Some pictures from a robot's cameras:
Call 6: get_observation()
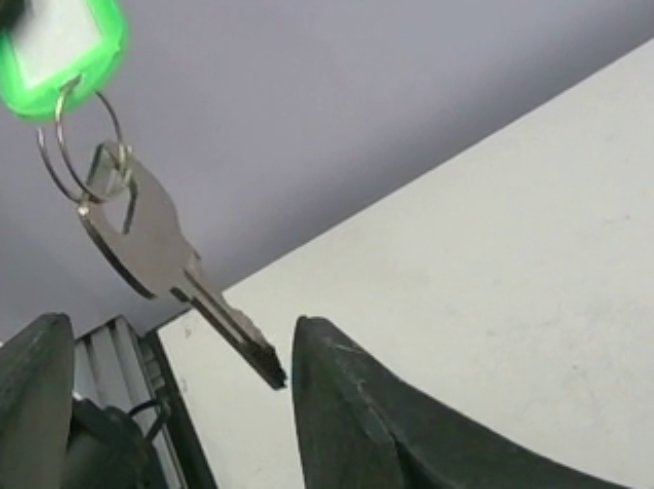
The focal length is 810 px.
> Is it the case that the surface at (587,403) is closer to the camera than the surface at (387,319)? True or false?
true
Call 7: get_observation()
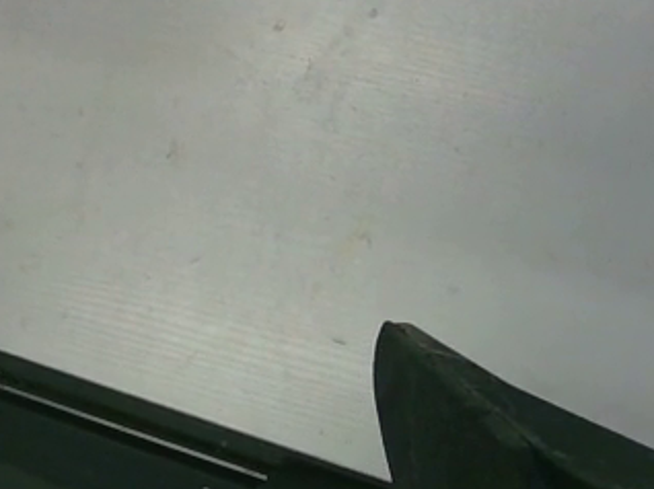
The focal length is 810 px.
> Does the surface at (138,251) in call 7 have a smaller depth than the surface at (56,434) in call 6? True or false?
false
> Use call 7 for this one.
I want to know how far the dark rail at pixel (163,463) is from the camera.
approximately 0.402 m
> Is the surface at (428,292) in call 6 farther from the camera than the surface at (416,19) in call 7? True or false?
true
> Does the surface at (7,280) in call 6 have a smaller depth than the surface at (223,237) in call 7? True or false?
false
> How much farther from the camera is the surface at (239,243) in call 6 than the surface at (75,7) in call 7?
0.454 m
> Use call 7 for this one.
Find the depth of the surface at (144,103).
approximately 0.393 m
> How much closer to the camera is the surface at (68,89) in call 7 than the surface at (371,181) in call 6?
0.479 m
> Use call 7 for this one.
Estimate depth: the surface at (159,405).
approximately 0.402 m
